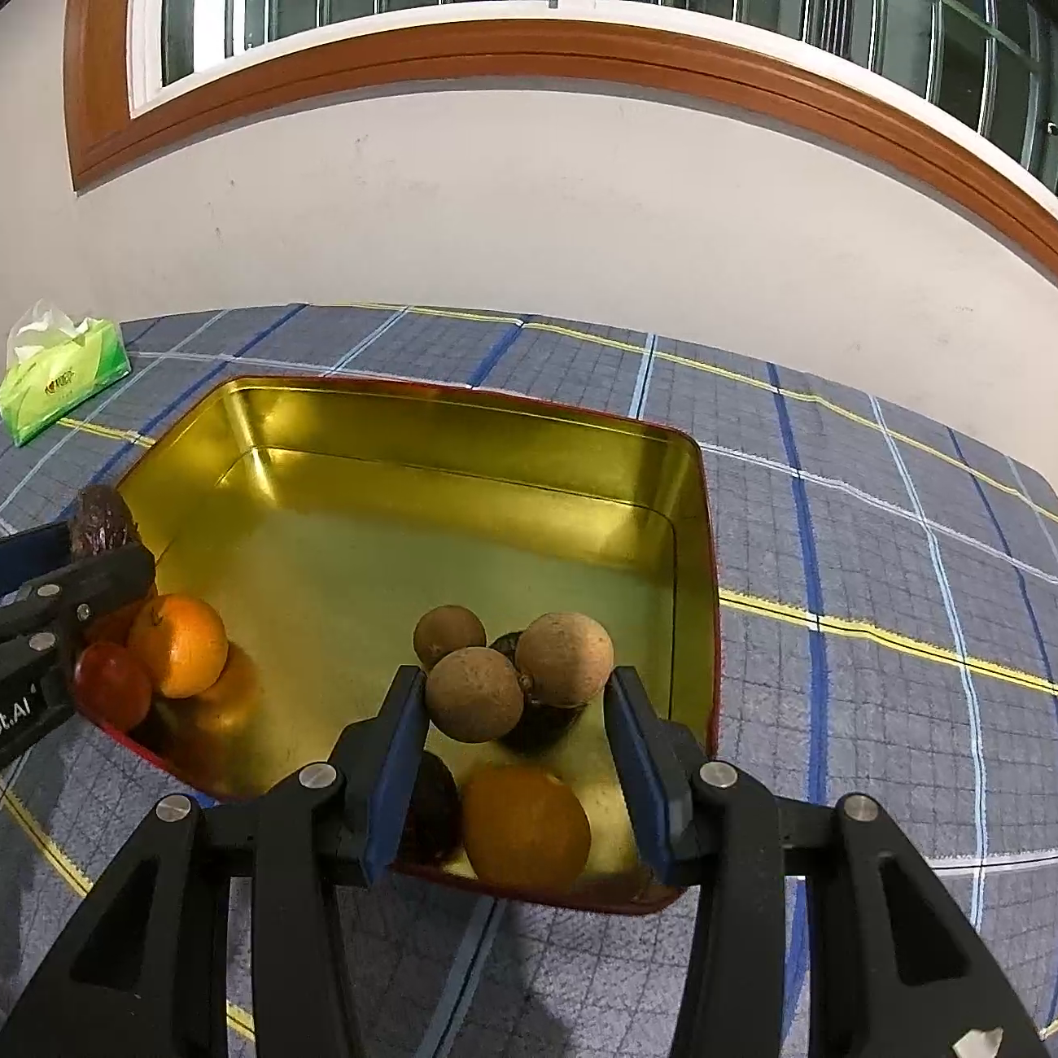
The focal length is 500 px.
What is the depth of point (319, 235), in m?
0.47
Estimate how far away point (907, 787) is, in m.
0.14
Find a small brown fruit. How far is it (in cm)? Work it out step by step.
Location: (566, 652)
Opposite edges: (515, 659), (614, 659)
Size in the image = 614 - 515 = 99 px
Physical size ≈ 2.3 cm
Depth = focal length · physical size / size in the image = 500 · 2.3 / 99 = 11.6 cm
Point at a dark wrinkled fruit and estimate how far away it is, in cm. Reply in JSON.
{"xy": [100, 523], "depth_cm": 12.0}
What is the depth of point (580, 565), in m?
0.21
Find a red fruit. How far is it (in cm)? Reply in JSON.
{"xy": [113, 688], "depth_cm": 11.7}
